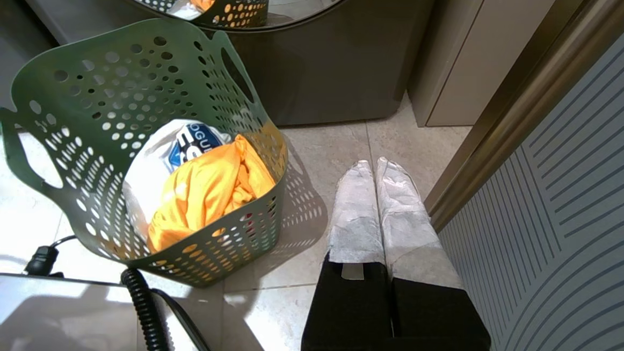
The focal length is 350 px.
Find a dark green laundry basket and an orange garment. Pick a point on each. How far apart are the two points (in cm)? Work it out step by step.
Dark green laundry basket: pixel (96, 97), depth ≈ 58.7 cm
Orange garment: pixel (204, 188), depth ≈ 59.3 cm
Difference in the image plane ≈ 24.1 cm
Depth difference = 59.3 − 58.7 = 0.6 cm
Distance = √(difference in the image plane² + depth difference²) = √(24.1² + 0.6²) = 24.1 cm
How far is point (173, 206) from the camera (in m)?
0.59
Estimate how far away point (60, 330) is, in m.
0.39
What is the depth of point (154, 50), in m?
0.59
